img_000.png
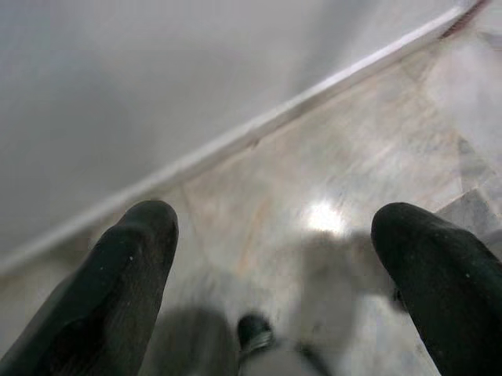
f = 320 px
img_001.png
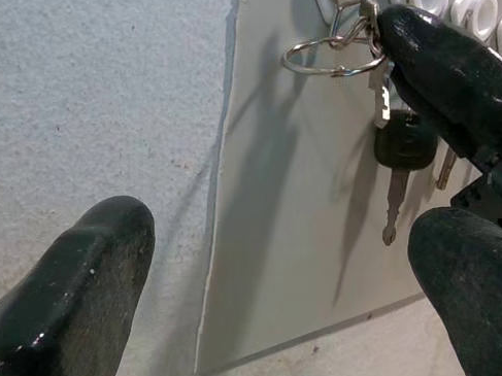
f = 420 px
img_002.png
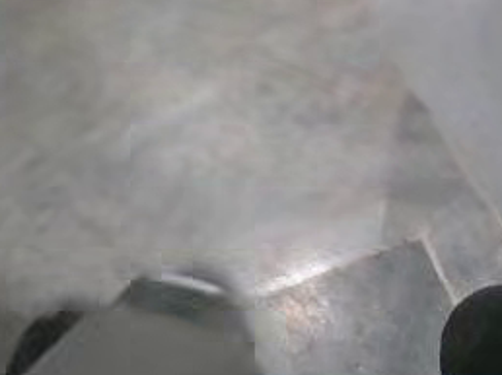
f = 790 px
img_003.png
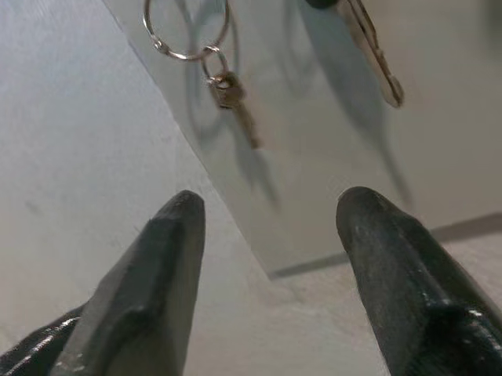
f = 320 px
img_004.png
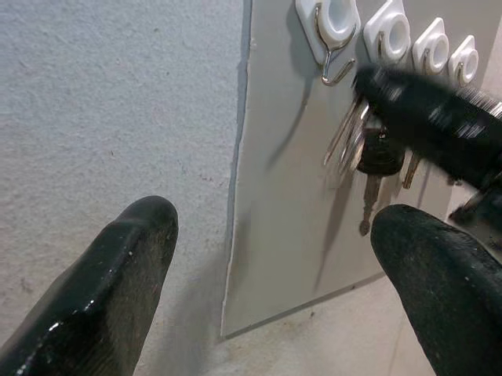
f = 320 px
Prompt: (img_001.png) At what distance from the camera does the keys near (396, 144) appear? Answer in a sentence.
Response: It's 22.7 cm away.

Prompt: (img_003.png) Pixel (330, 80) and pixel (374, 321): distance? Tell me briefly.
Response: About 9.4 cm apart.

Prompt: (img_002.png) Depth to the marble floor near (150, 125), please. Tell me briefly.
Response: 64.6 cm or so.

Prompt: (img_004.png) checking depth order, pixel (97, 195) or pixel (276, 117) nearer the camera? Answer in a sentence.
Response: Pixel (97, 195) is in front.

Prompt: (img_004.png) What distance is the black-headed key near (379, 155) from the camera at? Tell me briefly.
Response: Estimated at 22.2 cm.

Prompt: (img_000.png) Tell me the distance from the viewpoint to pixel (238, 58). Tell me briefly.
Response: Around 35.3 cm.

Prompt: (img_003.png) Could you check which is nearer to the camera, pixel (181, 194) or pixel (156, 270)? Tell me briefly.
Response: Pixel (156, 270), I think.

